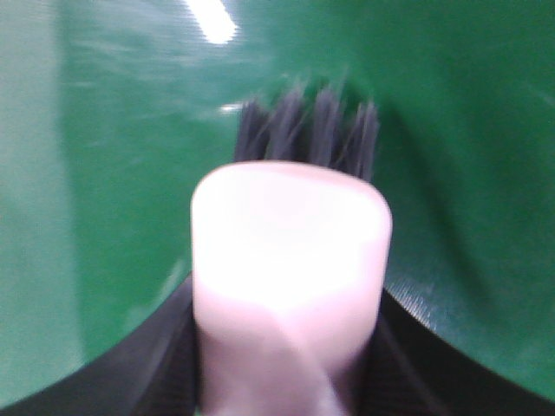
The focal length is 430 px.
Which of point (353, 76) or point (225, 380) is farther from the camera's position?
point (353, 76)

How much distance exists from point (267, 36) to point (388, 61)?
40 millimetres

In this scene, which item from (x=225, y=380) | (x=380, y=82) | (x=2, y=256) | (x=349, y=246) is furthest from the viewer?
(x=2, y=256)

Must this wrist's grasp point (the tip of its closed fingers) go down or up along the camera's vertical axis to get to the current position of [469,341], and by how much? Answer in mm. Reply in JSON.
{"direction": "down", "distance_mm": 28}

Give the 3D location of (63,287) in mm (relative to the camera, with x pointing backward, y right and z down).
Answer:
(-192, -95, 41)

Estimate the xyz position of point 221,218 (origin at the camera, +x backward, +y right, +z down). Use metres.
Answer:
(-0.090, -0.012, 0.005)

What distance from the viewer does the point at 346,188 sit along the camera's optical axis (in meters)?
0.09

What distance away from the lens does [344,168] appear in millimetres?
144

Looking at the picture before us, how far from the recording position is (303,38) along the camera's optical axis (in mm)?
138

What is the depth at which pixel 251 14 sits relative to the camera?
13.8 centimetres

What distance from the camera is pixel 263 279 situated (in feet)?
0.29

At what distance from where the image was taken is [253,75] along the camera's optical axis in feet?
0.47

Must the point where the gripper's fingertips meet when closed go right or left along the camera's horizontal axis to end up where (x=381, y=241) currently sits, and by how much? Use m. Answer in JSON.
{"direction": "right", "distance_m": 0.022}

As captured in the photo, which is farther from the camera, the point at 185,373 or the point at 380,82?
the point at 380,82

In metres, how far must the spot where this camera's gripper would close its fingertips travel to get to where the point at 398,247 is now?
0.06

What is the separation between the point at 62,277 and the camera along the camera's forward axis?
19.0cm

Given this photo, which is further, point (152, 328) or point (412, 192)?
point (412, 192)

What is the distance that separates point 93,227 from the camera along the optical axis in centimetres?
17.7

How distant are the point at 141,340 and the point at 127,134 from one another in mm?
97

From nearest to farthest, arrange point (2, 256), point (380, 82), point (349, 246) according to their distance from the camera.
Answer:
1. point (349, 246)
2. point (380, 82)
3. point (2, 256)

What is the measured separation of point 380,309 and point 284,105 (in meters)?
0.08

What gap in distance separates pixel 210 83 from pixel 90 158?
5.7 cm

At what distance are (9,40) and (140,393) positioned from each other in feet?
0.47

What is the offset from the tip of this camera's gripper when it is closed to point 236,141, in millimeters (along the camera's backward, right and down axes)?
(-27, -14, -48)

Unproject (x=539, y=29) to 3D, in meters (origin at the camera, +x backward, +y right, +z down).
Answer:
(-0.129, 0.078, -0.050)

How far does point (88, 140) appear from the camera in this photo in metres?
0.16

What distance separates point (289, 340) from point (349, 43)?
9.4 centimetres
